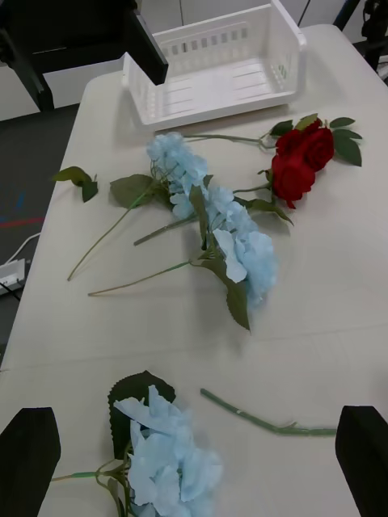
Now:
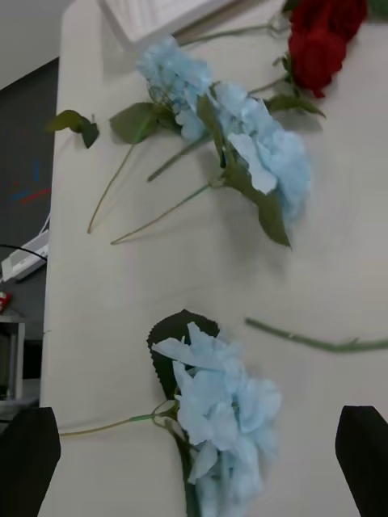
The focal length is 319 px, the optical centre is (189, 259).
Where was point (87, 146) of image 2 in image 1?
[84, 200]
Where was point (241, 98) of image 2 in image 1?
[228, 201]
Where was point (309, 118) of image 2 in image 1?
[281, 223]
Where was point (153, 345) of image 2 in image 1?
[116, 402]
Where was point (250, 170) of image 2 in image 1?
[227, 261]
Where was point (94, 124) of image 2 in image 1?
[95, 183]
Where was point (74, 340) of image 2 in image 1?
[31, 383]
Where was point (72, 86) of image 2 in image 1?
[82, 145]
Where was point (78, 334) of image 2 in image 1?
[36, 377]
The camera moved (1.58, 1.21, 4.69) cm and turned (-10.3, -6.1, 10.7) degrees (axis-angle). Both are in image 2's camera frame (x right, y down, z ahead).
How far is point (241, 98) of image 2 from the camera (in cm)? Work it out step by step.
Match in image 1: (228, 201)
Lens distortion: small
Corrected for the turn = (228, 201) rotated by (10.3, 6.1, -10.7) degrees = (248, 128)
Disparity in y = 128 - 98 = 30 px
Pixels from centre = 128 - 259 = -131 px
Depth = (focal length × move down - pixels from centre × move ahead) / disparity = (319 × 1.21 - (-131) × 4.69) / 30 = (385.99 - (-614.39)) / 30 = 1000.38 / 30 = 33.3 cm
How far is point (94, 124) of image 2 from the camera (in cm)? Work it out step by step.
Match in image 1: (95, 183)
Lens distortion: small
Corrected for the turn = (95, 183) rotated by (10.3, 6.1, -10.7) degrees = (109, 139)
Disparity in x = 109 - 94 = 15 px
Pixels from centre = 109 - 189 = -80 px
Depth = (focal length × move right - pixels from centre × move ahead) / disparity = (319 × 1.58 - (-80) × 4.69) / 15 = (504.02 - (-375.2)) / 15 = 879.22 / 15 = 58.6 cm
